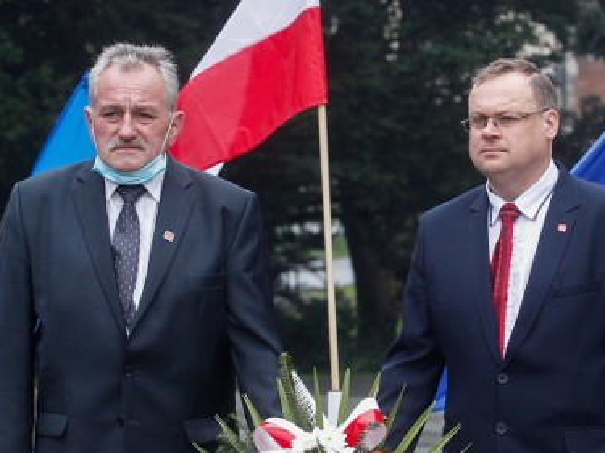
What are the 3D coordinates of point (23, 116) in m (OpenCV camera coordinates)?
(-2.79, -1.10, 20.22)

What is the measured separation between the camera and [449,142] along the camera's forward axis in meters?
21.5

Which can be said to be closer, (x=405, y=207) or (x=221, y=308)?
(x=221, y=308)

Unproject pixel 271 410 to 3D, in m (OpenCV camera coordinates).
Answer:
(-0.08, 0.46, 5.07)

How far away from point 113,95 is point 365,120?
1629 centimetres

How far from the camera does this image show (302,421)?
4.90 m

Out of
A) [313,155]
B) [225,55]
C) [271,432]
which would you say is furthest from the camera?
[313,155]

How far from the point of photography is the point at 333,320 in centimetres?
582

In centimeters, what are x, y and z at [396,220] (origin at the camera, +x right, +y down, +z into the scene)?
(104, -7, 2270)

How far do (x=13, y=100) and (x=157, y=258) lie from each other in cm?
1524

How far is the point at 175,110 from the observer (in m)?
5.32

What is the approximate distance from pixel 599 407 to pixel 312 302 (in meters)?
18.1

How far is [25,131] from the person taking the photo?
20.1 meters

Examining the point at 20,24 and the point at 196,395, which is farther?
the point at 20,24

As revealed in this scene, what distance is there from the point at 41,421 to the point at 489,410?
3.74 feet

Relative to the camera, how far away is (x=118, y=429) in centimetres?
507

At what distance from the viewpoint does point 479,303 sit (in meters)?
5.00

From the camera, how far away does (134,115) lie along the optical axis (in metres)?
5.14

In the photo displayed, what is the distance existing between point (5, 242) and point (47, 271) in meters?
0.17

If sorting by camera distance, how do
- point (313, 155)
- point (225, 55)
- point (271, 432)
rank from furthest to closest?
point (313, 155) → point (225, 55) → point (271, 432)

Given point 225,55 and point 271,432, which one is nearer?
point 271,432

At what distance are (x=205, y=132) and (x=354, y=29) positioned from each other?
14.8 metres

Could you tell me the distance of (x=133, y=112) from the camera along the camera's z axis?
5.13m
